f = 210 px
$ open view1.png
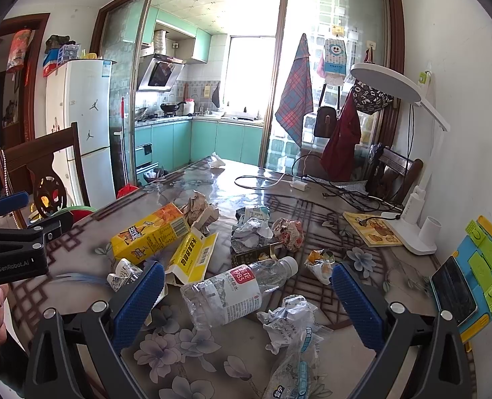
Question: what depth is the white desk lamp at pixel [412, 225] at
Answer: From the lens, the white desk lamp at pixel [412, 225] is about 0.475 m away.

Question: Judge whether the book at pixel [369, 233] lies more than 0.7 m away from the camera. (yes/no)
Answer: no

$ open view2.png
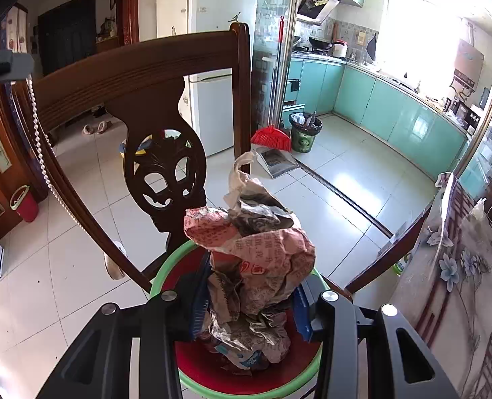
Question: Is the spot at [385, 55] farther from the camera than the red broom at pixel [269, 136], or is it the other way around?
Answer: Of the spot at [385, 55] and the red broom at pixel [269, 136], the camera is farther from the spot at [385, 55].

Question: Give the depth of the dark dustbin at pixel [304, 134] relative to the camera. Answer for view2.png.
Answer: Relative to the camera, the dark dustbin at pixel [304, 134] sits at a depth of 1.525 m.

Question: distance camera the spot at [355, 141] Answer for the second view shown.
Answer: The z-distance from the camera to the spot at [355, 141] is 1.932 m.

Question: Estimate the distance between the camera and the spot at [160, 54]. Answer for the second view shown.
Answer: From the lens, the spot at [160, 54] is about 0.242 m away.

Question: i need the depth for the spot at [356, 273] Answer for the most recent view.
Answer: The spot at [356, 273] appears at a camera distance of 0.949 m.

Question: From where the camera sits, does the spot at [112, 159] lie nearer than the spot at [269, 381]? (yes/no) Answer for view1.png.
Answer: no

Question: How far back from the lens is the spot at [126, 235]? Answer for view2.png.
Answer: The spot at [126, 235] lies at roughly 1.038 m from the camera.

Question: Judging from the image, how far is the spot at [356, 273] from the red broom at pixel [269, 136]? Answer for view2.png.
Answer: The distance of the spot at [356, 273] from the red broom at pixel [269, 136] is about 1.053 m.

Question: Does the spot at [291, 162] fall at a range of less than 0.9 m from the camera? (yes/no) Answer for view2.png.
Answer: no

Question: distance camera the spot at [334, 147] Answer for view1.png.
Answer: The estimated depth of the spot at [334, 147] from the camera is 1.047 m.

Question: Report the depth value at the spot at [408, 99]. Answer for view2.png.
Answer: The distance between the lens and the spot at [408, 99] is 1.530 m.

